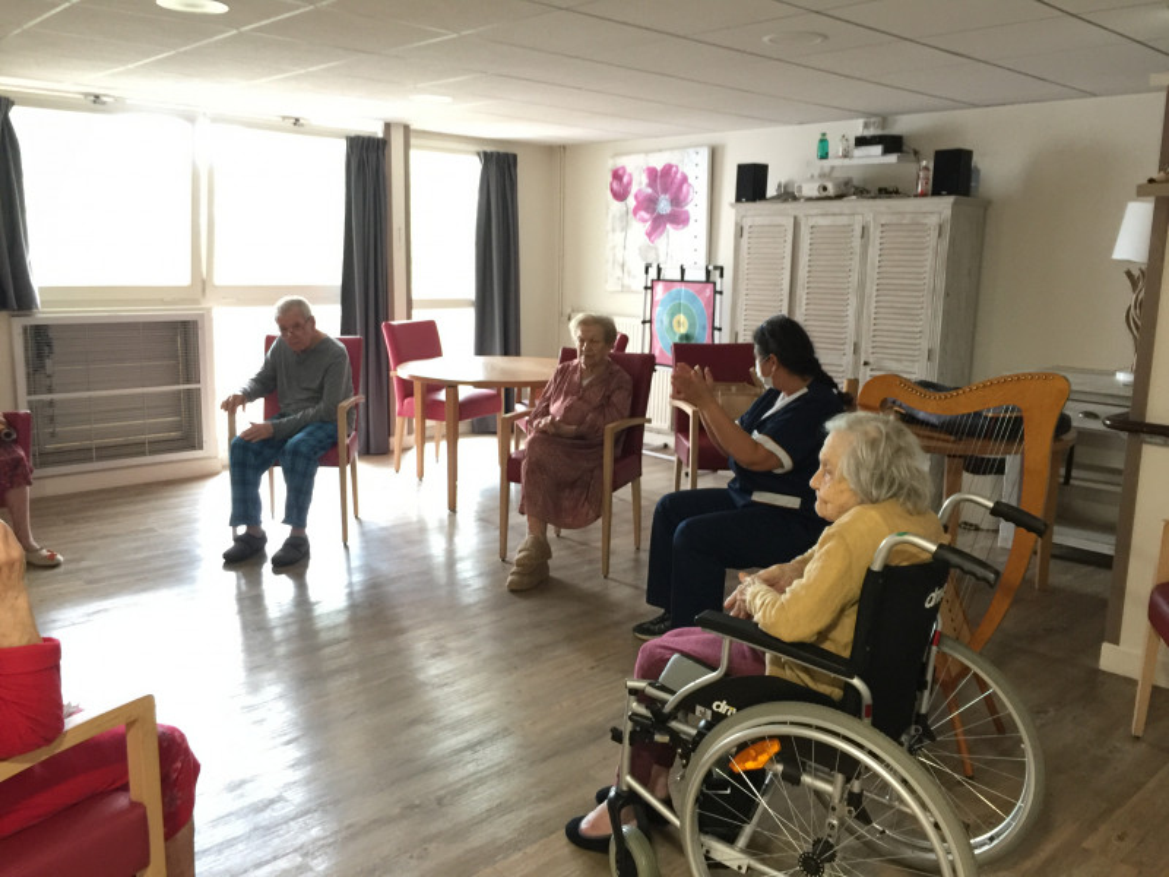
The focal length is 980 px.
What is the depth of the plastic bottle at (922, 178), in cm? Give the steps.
Opposite edges: (924, 159), (922, 196)
Actual size ≈ 18.9 cm
Apparent size = √((924 − 922)² + (196 − 159)²) = 37 px
Distance from the camera = focal length × actual size / apparent size = 980 × 18.9 / 37 = 500.6 cm
